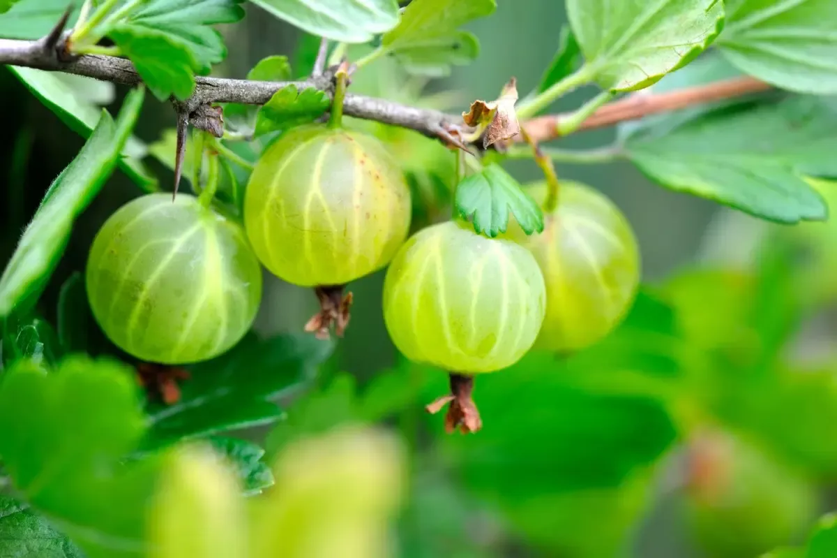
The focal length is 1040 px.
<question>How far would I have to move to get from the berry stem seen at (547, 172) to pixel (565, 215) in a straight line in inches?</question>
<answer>About 0.3 inches</answer>
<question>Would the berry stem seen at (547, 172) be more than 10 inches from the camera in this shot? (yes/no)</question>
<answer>No</answer>
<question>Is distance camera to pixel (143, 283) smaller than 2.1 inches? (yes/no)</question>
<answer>No</answer>
